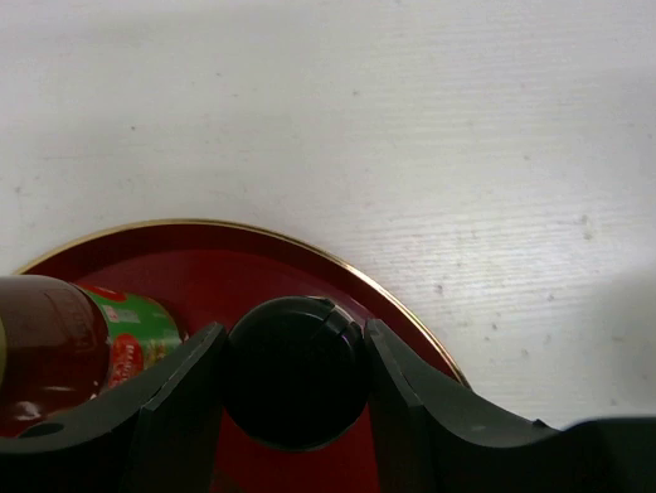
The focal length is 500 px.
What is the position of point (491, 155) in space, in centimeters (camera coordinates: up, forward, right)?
(4.6, 25.5, 8.3)

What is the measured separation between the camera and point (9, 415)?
12.6cm

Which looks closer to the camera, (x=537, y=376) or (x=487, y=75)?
(x=537, y=376)

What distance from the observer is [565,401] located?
232mm

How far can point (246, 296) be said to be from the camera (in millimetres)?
247

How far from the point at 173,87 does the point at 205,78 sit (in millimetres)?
19

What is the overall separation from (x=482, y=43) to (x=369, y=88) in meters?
0.064

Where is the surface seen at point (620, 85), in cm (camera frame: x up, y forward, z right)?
(8.2, 25.7, 14.8)

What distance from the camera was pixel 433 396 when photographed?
0.284 feet

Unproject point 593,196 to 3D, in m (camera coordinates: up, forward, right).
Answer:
(0.025, 0.248, 0.131)

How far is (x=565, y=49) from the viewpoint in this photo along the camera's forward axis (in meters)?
0.262

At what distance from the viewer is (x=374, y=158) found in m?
0.259

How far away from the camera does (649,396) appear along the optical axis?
0.230 m

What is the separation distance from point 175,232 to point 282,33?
12.6cm

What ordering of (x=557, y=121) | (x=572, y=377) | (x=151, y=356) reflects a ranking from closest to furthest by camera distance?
(x=151, y=356) → (x=572, y=377) → (x=557, y=121)

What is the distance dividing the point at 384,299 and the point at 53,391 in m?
0.135

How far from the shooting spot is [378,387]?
118 mm

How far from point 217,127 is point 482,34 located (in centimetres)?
14.9

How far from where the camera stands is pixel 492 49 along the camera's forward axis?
0.870ft

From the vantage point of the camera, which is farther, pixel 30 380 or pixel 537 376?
pixel 537 376

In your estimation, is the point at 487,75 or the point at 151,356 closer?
the point at 151,356

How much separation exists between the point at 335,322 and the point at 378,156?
15.1cm

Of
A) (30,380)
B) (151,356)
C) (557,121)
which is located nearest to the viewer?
(30,380)
